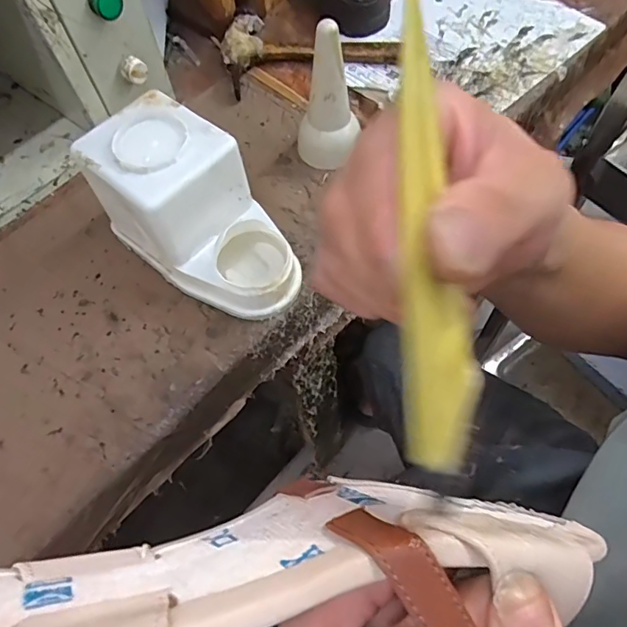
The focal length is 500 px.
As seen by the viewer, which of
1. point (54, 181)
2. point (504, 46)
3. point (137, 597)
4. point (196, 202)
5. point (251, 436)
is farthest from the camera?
point (251, 436)

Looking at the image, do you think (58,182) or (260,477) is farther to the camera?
(260,477)

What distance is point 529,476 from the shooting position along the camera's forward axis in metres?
0.470

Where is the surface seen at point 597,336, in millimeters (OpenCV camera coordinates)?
(179, 15, 314)

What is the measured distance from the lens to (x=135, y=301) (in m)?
0.478

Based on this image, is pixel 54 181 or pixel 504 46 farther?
pixel 504 46

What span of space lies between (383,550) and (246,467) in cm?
96.0

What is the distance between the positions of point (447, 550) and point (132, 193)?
365 millimetres

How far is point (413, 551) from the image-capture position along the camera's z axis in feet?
0.378

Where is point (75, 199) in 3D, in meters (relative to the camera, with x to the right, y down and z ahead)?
(-0.261, -0.125, 0.547)

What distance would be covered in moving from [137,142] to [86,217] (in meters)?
0.158

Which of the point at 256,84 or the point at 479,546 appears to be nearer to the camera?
the point at 479,546

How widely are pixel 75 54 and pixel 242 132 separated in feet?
0.592

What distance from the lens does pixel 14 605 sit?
105 millimetres

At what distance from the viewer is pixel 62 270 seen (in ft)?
1.643

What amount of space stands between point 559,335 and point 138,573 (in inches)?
10.88

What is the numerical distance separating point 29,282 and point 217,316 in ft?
0.648

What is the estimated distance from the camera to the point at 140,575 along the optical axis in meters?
0.119

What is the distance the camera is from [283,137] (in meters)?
0.569

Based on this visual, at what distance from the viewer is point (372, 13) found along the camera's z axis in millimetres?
635

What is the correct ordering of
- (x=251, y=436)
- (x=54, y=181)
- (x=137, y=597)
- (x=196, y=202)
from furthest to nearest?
1. (x=251, y=436)
2. (x=54, y=181)
3. (x=196, y=202)
4. (x=137, y=597)

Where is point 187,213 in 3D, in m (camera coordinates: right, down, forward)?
(-0.107, -0.085, 0.422)

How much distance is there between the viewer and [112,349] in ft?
1.489
